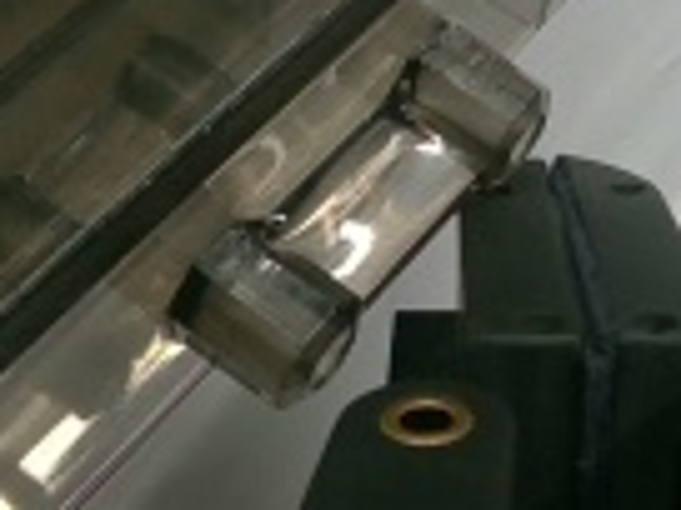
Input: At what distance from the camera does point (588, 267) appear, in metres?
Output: approximately 0.090 m
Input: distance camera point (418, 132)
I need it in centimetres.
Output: approximately 10.0 cm
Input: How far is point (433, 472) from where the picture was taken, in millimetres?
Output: approximately 69 mm
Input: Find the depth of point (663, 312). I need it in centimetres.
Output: approximately 8.2 cm
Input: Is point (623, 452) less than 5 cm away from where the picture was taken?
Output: no
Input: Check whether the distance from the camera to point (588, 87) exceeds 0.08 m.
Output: yes
